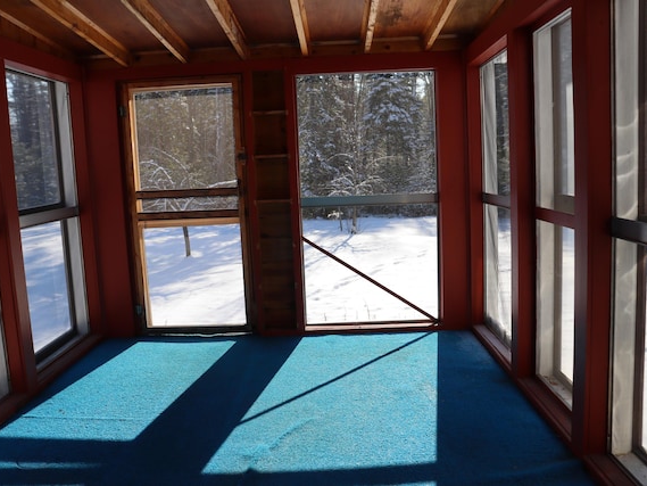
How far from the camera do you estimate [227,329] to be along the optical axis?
5.97 m

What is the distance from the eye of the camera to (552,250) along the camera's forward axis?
3997 mm

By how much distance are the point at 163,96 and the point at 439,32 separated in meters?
2.80

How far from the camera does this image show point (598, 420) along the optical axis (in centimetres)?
319

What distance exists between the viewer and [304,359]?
514cm

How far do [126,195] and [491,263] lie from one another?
3.71 metres

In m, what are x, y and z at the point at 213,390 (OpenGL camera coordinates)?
(-0.88, -1.17, -4.48)

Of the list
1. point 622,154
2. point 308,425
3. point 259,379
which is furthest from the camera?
point 259,379

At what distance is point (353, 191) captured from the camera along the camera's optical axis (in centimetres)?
590

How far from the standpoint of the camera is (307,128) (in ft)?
19.1

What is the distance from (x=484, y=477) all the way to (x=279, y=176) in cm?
352

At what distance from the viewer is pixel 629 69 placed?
9.37ft

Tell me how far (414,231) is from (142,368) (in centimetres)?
303

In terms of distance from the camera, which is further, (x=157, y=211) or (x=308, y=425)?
(x=157, y=211)

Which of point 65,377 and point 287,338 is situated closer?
point 65,377

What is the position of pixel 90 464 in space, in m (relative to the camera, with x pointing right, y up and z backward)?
(-1.42, -1.35, -3.42)

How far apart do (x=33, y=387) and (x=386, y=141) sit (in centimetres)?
393

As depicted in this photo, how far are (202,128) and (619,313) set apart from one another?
4.18 meters

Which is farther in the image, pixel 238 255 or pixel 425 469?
pixel 238 255

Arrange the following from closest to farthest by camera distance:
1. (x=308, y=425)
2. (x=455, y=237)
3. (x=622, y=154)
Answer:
(x=622, y=154) < (x=308, y=425) < (x=455, y=237)

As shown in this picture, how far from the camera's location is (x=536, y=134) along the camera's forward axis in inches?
160

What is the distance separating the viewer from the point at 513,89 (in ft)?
13.6

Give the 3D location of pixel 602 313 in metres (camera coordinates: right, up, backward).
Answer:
(1.50, -0.38, -3.07)
